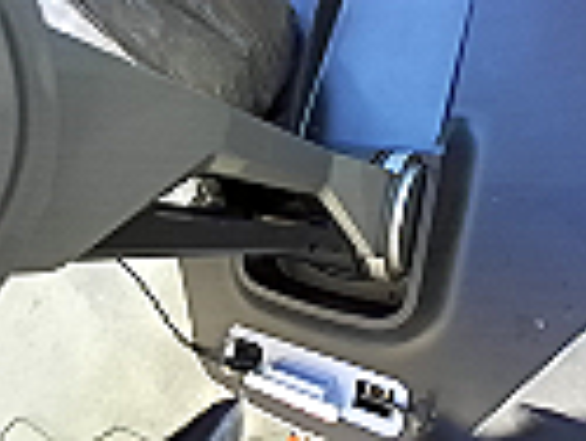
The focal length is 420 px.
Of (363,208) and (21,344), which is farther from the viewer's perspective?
(21,344)

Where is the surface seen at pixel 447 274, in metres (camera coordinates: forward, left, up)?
(0.373, -0.139, -0.049)

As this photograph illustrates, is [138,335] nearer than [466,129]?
No

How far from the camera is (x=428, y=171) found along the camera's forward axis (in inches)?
14.36

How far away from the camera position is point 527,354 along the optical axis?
34.5 cm

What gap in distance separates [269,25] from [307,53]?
66 millimetres

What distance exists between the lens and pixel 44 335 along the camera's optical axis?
119.4cm

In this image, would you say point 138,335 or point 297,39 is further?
point 138,335

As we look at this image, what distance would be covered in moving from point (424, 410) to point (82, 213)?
0.357 m

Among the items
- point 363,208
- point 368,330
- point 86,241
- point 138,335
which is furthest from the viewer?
point 138,335

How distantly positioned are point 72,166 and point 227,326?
1.391 ft

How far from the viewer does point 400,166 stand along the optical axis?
35.2 centimetres

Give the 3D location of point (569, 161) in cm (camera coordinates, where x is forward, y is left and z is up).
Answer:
(33.8, -23.0, 4.9)

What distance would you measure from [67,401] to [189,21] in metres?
1.103

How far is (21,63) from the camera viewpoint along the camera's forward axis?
0.117 metres

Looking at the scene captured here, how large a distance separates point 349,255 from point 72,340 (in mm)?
1031

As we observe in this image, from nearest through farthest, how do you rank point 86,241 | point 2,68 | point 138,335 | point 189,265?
point 2,68
point 86,241
point 189,265
point 138,335

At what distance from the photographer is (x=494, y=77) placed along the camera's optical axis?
1.232 feet

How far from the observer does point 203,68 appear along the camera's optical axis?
388 millimetres

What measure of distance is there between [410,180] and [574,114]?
5.87 inches

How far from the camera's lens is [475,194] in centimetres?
36.8

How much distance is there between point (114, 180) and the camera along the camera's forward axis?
154 mm

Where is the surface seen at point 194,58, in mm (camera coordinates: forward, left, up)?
(377, 85, 142)
